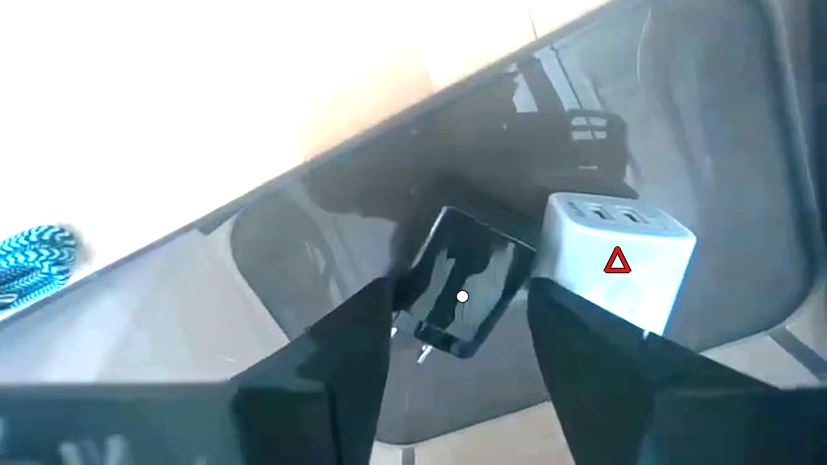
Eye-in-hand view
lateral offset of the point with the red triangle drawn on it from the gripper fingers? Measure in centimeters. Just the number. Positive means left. -3.9
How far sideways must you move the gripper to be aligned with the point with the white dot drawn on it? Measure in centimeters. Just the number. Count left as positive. -0.3
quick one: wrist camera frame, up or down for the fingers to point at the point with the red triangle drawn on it up
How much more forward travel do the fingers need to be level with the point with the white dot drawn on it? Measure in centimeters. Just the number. 0.6
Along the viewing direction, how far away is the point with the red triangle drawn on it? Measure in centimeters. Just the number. 10.1
